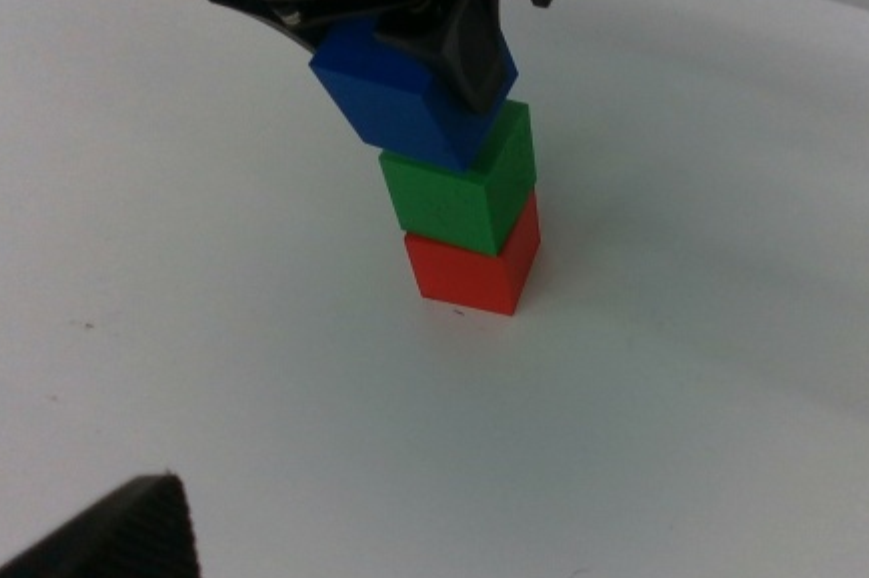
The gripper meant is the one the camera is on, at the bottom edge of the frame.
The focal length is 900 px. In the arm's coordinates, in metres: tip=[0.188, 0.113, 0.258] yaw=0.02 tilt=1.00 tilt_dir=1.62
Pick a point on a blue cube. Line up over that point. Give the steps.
Blue cube: at (397, 93)
Where the gripper would land: below the image
Gap right in the image ≈ -0.051 m
Gap up in the image ≈ 0.202 m
Image right, in the arm's axes = (cos(yaw), sin(yaw)) = (cos(0.02), sin(0.02)) = (1.000, 0.020)
Image up, in the arm's axes = (-sin(yaw), cos(yaw)) = (-0.020, 1.000)
Move = gap right × image right + gap up × image up = -0.051 × (1.000, 0.020) + 0.202 × (-0.020, 1.000) = (-0.055, 0.201) m
New position = tip + move = (0.188, 0.113) + (-0.055, 0.201) = (0.133, 0.314) m
Distance to move = √((-0.055)² + 0.201²) = 0.208 m
Lined up already (within 0.02 m)? 0.208 ≥ 0.02, so no
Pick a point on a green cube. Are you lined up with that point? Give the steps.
Green cube: at (459, 183)
Where the gripper would land: below the image
Gap right in the image ≈ -0.037 m
Gap up in the image ≈ 0.226 m
Image right, in the arm's axes = (cos(yaw), sin(yaw)) = (cos(0.02), sin(0.02)) = (1.000, 0.020)
Image up, in the arm's axes = (-sin(yaw), cos(yaw)) = (-0.020, 1.000)
Move = gap right × image right + gap up × image up = -0.037 × (1.000, 0.020) + 0.226 × (-0.020, 1.000) = (-0.042, 0.225) m
New position = tip + move = (0.188, 0.113) + (-0.042, 0.225) = (0.146, 0.338) m
Distance to move = √((-0.042)² + 0.225²) = 0.229 m
Lined up (within 0.02 m)? 0.229 ≥ 0.02, so no
